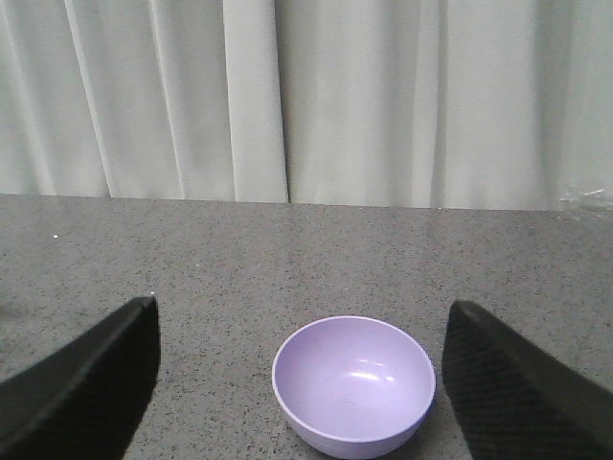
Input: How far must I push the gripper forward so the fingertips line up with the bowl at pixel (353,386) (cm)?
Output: 24.7cm more.
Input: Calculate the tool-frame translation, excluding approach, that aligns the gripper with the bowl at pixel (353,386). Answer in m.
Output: Move the gripper 0.046m right and 0.231m down.
